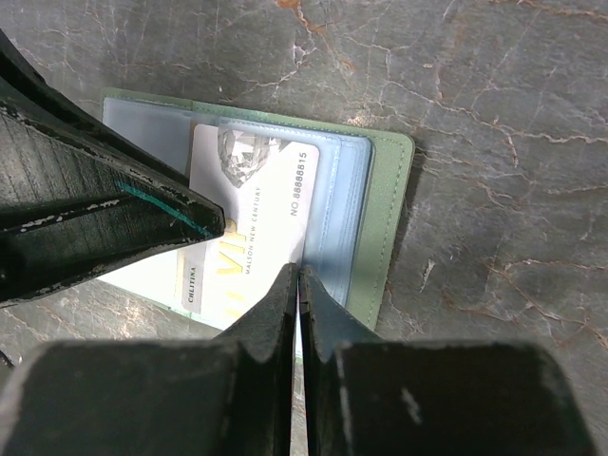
Operator: Tell me if the point at x=24, y=288 is beyond 20 cm from the camera.
Robot: no
Operator: I'm wondering how far the point at x=542, y=290 is from the point at x=499, y=47. Give it in cm.
Robot: 8.2 cm
Operator: Estimate how far the point at x=24, y=288 lies from the point at x=387, y=197 in the physical scene. Give it in cm.
Robot: 12.8 cm
Operator: Compute the depth of the point at x=348, y=324 in camera coordinates. Give it in cm.
Robot: 8.7 cm
Operator: What's the z-distance of the point at x=499, y=47 from the camera? Give it in cm.
Robot: 11.9 cm
